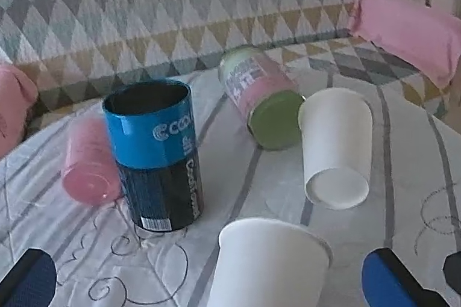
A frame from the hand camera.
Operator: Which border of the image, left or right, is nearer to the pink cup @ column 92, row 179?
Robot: left
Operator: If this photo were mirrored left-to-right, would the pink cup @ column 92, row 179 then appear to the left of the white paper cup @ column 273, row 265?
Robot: no
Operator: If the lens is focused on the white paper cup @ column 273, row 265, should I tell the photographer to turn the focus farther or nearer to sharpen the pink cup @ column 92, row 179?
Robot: farther
